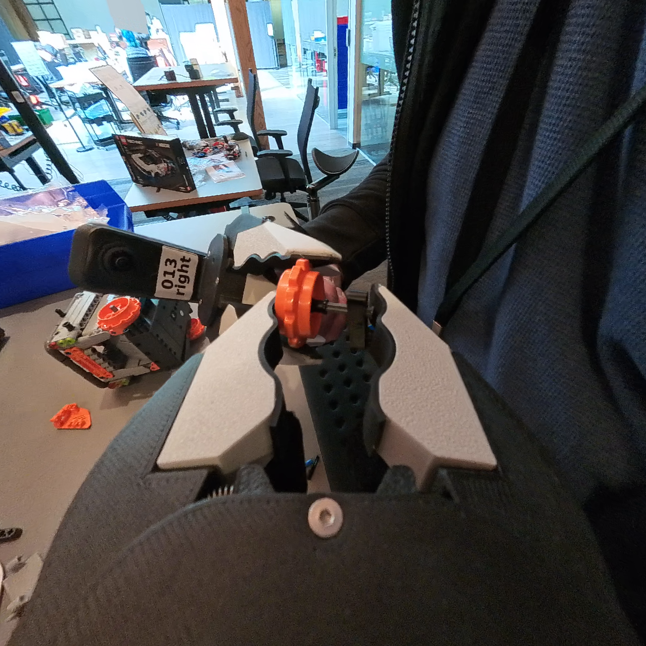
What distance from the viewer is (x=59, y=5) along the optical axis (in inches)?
166.75

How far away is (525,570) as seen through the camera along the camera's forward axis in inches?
1.70

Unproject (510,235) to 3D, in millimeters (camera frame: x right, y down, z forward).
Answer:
(101, -47, 151)

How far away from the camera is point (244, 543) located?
4.7 cm

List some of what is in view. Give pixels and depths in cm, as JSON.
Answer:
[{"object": "black beam", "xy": [359, 321], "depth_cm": 12.9}, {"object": "blue bin", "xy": [26, 256], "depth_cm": 44.1}, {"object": "grey table", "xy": [26, 458], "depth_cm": 30.9}, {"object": "orange toothed wheel", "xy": [297, 308], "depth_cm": 11.7}, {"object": "short dark axle", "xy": [334, 306], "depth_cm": 13.0}]

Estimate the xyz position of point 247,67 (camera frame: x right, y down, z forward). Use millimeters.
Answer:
(-808, -2750, 3050)

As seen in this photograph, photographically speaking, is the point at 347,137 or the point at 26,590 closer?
the point at 26,590

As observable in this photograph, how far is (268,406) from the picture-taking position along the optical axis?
0.243 feet

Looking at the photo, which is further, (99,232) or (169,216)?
(169,216)

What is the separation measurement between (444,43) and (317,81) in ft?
19.92

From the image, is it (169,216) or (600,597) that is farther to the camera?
(169,216)

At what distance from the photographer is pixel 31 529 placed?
0.872ft

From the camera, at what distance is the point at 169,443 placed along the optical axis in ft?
0.22

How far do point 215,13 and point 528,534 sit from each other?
6.55 m

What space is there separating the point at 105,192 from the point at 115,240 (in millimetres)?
554

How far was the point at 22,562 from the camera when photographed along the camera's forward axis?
24.3 centimetres

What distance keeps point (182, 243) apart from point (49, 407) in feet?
1.20

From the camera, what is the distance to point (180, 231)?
62.8cm
